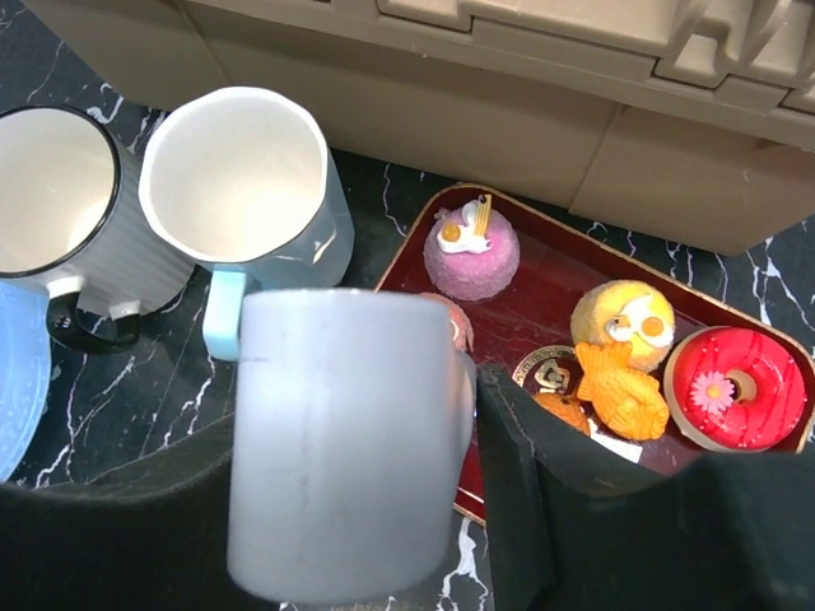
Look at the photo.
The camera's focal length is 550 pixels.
**Reading across the image the way English is read, which one comes later, the white mug at pixel x=41, y=223 or the pink toy cake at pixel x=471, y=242? Return JSON.**
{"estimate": "the pink toy cake"}

**Answer true or false: in the wrist camera view, the gripper is to the right of the red donut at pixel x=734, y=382. Return JSON.**
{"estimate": "false"}

**Compared with the red donut, does the pink toy cake have more room between it and the photo's top edge? Return JSON.**
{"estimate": "no"}

**With x increasing to the right across the image, is the x-coordinate of the red donut less than that of the light-blue mug at pixel x=243, y=200? Return JSON.**
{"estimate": "no"}

**The light-blue mug at pixel x=243, y=200 never gets reached by a sideways scan starting at the image centre if the scan goes which way, right or left? Return JSON.**
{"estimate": "right"}

**If I put my fingers on the right side of the white mug at pixel x=41, y=223, from the camera's view, are they between the white mug at pixel x=41, y=223 and the pink toy cake? Return JSON.**
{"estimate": "yes"}

